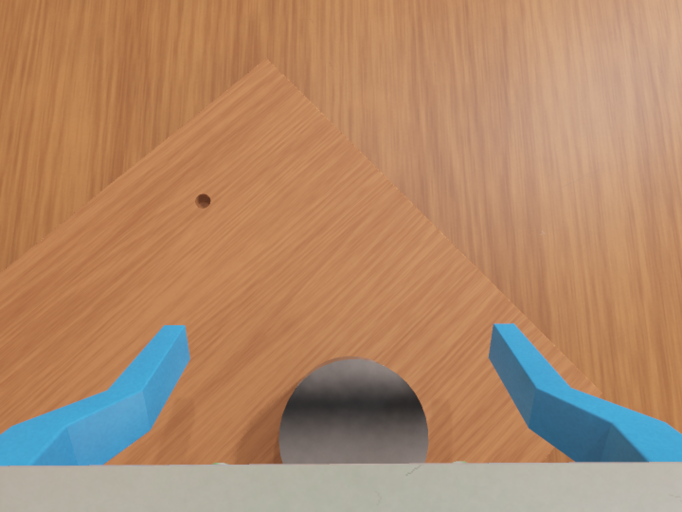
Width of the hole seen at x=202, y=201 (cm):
0.7
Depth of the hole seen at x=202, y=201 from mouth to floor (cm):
0.5
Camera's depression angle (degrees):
80
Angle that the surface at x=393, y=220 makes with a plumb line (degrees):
90
